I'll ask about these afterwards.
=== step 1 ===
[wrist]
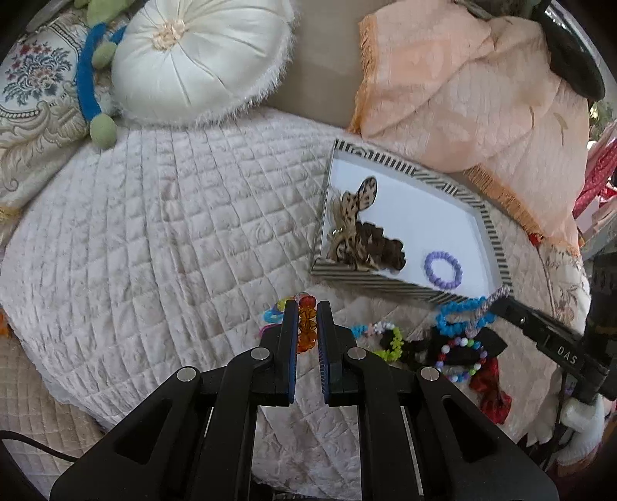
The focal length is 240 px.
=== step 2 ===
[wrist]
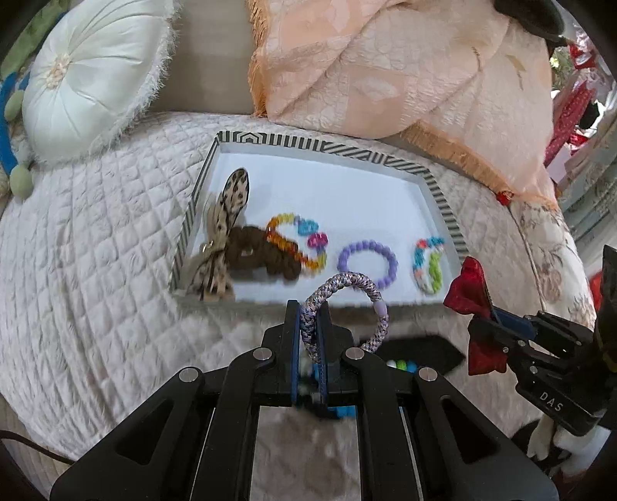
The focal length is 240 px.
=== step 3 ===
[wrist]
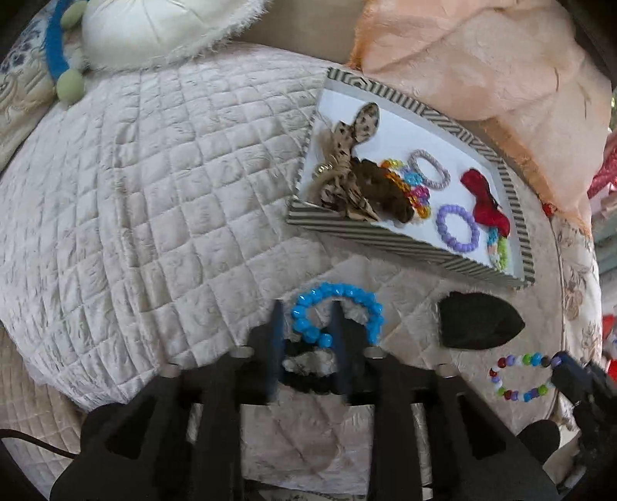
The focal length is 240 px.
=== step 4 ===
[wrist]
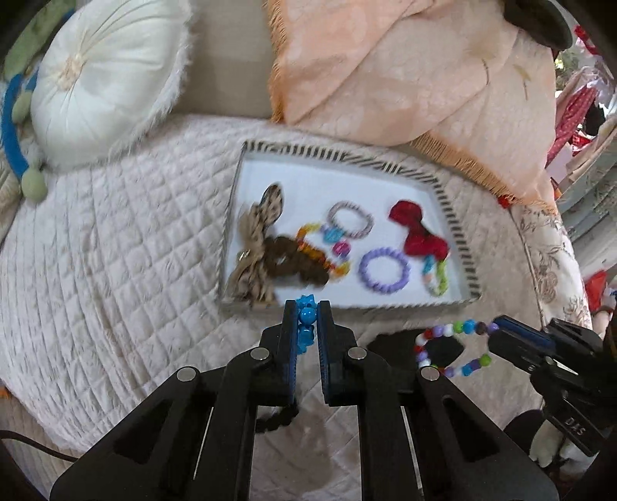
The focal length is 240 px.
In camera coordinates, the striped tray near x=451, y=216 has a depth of 32.8 cm.
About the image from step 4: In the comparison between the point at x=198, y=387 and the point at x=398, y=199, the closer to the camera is the point at x=198, y=387.
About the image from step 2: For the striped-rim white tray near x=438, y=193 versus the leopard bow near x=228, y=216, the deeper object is the striped-rim white tray.
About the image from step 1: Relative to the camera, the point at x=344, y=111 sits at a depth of 44.3 cm.
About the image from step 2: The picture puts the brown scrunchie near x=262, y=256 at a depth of 20.4 cm.
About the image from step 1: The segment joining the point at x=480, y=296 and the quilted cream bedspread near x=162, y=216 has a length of 45.6 cm.
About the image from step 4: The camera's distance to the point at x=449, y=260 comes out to 31.8 cm.
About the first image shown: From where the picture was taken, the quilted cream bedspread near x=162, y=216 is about 24.5 cm away.
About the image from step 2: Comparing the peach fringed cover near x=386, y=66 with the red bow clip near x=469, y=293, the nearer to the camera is the red bow clip.
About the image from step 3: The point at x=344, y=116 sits 25.0 cm from the camera.
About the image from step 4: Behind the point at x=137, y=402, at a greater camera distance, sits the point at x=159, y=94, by 10.3 cm.
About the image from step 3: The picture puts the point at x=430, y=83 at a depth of 29.7 cm.
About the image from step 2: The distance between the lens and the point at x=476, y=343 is 13.7 cm.
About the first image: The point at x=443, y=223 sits 35.1 cm from the camera.
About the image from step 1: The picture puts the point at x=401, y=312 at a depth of 25.0 cm.
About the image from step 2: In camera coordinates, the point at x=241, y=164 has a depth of 29.4 cm.
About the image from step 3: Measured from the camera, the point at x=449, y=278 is 20.8 cm away.
